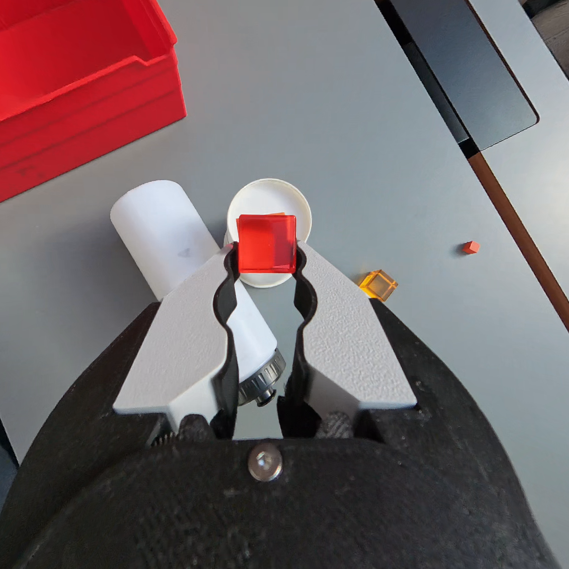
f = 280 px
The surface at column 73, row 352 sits 279 millimetres from the camera.
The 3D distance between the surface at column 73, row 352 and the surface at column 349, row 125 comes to 395 millimetres.
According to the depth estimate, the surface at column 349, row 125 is 327 millimetres from the camera.
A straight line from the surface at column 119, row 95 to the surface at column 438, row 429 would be 310 millimetres long.
